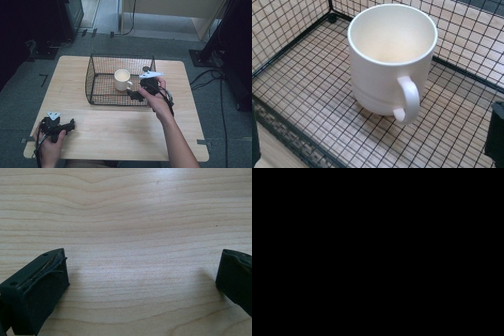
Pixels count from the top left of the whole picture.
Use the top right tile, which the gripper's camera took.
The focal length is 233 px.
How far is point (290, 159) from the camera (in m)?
0.252
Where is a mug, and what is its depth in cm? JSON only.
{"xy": [392, 57], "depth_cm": 27.6}
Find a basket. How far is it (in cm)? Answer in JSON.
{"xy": [260, 34], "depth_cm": 37.4}
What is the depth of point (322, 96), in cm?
29.5
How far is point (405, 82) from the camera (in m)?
0.195
